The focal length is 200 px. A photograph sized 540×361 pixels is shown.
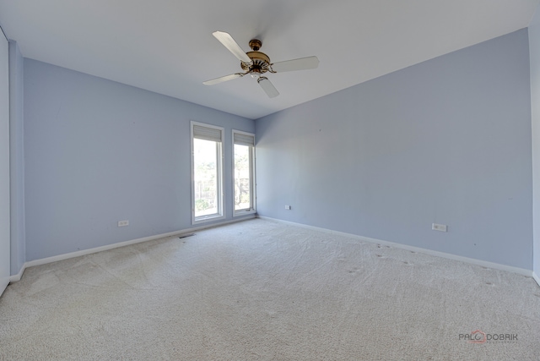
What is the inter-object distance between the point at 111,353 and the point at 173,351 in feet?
1.26

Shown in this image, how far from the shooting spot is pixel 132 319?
1581mm

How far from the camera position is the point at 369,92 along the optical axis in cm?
325

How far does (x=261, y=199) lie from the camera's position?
5.16 m

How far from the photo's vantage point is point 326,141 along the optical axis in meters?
3.84

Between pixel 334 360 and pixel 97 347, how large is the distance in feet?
5.07

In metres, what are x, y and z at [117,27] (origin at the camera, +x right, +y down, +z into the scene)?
(-1.55, -1.55, 2.03)

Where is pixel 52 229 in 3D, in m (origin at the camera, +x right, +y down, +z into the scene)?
(-2.88, 0.65, 2.65)

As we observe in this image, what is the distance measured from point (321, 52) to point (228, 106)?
95.7 inches

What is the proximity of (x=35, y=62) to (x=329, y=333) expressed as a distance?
4.44 m

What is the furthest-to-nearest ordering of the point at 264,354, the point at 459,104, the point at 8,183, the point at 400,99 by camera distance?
the point at 400,99 > the point at 459,104 > the point at 8,183 > the point at 264,354

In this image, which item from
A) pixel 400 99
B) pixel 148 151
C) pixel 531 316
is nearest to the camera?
pixel 531 316

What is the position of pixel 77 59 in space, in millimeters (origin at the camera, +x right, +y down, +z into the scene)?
(-2476, -1550, 2562)

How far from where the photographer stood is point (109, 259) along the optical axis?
2.72 metres

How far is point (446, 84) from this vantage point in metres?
2.59

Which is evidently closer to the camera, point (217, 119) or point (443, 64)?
point (443, 64)

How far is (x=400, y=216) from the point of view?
3.00m

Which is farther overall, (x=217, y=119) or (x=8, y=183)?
(x=217, y=119)

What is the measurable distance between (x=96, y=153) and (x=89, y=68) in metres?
1.17

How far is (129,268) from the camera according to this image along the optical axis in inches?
96.5

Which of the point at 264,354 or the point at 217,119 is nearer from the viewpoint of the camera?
the point at 264,354

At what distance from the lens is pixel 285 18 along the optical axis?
6.30 feet

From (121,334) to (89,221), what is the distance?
2.22m
